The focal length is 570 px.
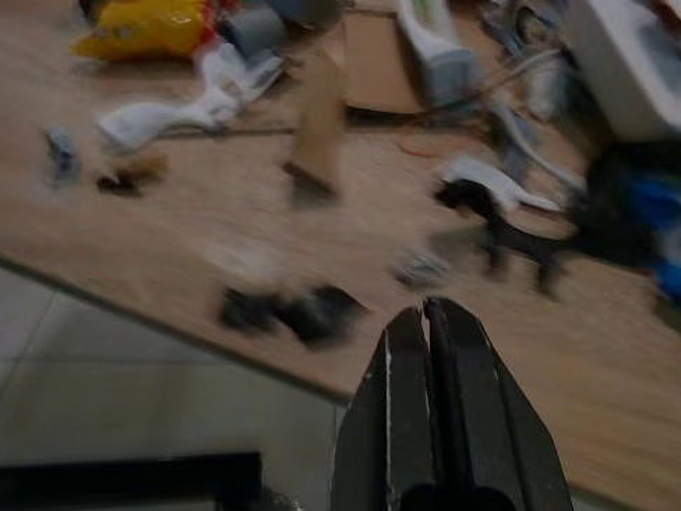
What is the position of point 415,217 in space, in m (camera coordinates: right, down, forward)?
(0.037, -0.019, 0.281)

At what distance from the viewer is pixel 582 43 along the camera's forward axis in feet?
1.188

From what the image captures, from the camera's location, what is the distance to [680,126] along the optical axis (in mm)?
298

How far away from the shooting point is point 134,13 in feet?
1.130

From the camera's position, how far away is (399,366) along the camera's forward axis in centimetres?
8.3

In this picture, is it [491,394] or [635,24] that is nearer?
[491,394]

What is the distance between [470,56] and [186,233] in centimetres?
22.2

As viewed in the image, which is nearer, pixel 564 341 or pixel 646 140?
pixel 564 341

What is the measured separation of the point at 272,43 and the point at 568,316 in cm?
24.1

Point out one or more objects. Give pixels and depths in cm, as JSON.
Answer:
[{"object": "open white box", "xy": [673, 36], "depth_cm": 31.7}]

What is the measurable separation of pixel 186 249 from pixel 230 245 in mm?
19

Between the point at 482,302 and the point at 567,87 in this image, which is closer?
the point at 482,302

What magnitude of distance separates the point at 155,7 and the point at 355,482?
344 millimetres

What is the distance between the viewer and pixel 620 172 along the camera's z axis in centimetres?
32.5

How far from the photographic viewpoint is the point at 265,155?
11.90 inches

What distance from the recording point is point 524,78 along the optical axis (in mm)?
395

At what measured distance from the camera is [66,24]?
36.6cm

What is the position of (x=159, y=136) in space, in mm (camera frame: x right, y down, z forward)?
(-95, -63, 306)
